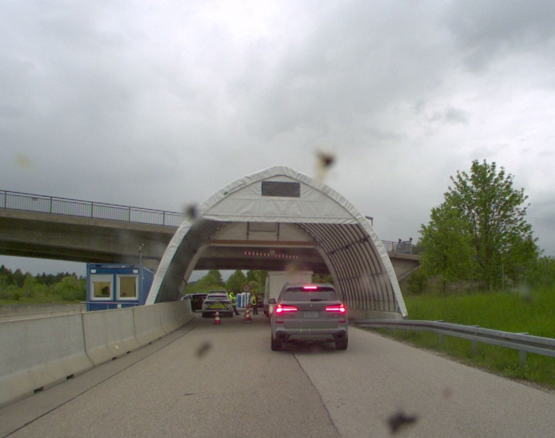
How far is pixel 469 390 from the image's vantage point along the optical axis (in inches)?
249

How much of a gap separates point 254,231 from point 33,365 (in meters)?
22.0

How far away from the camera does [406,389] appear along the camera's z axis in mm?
6551

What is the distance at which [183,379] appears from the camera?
8031 millimetres

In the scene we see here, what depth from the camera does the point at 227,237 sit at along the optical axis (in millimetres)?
29078

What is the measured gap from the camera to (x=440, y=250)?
28412 millimetres

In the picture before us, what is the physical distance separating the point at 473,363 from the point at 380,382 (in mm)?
3020

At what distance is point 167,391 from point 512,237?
32.8 meters

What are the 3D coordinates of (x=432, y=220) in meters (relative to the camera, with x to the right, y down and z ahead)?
(10.18, 0.14, 29.62)

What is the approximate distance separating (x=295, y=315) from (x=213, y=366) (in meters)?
2.62

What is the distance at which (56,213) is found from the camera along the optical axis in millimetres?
32019

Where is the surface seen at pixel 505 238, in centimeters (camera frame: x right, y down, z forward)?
(1858, 149, 3619)

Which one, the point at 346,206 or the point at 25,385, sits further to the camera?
the point at 346,206

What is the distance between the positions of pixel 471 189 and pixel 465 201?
95 centimetres

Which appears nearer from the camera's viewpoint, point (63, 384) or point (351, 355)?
point (63, 384)

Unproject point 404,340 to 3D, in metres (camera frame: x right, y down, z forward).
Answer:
(3.94, 3.67, 13.53)

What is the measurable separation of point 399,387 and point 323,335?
4.17 metres

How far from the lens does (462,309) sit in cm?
1506

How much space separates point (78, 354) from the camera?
30.4 feet

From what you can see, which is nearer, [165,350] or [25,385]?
[25,385]

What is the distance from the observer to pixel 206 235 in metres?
27.4

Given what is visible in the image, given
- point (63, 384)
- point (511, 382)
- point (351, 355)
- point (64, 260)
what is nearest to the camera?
point (511, 382)

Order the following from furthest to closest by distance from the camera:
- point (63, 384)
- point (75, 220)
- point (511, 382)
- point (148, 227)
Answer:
1. point (148, 227)
2. point (75, 220)
3. point (63, 384)
4. point (511, 382)
